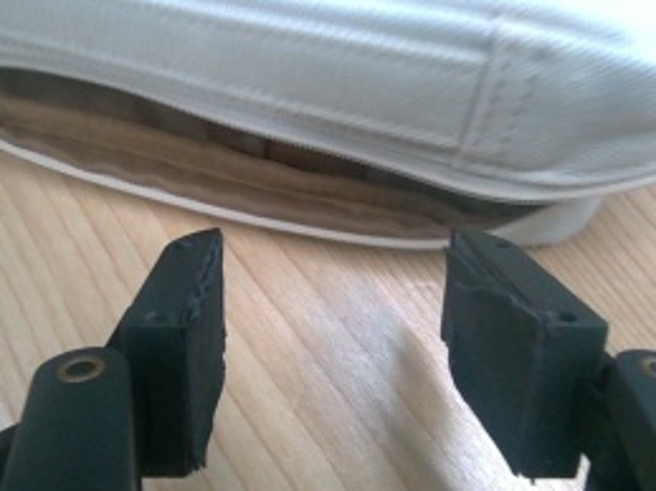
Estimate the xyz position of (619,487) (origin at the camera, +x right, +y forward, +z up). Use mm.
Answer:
(34, 67, -28)

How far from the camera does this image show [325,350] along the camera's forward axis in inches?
5.07

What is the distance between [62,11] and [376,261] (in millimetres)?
90

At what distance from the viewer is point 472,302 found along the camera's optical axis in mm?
88

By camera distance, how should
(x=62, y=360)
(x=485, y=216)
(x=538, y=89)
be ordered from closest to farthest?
1. (x=62, y=360)
2. (x=538, y=89)
3. (x=485, y=216)

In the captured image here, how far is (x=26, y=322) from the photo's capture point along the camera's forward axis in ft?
0.426

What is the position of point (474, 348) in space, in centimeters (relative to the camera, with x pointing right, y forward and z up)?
(2.3, 8.8, -1.6)

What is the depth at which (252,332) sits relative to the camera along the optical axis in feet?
0.427

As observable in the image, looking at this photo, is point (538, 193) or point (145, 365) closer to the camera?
point (145, 365)

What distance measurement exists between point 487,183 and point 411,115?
1.9 centimetres

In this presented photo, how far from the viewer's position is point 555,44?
0.316 ft

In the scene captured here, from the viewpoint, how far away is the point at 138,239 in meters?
0.140

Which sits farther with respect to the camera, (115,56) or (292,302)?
(292,302)

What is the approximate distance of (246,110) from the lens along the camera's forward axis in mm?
114

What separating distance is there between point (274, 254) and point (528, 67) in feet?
0.235

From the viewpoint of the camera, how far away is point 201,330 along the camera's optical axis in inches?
3.02

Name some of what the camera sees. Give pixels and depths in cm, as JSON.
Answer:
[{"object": "pouch", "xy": [322, 24], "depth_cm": 9.8}]

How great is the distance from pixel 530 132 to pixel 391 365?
0.191ft
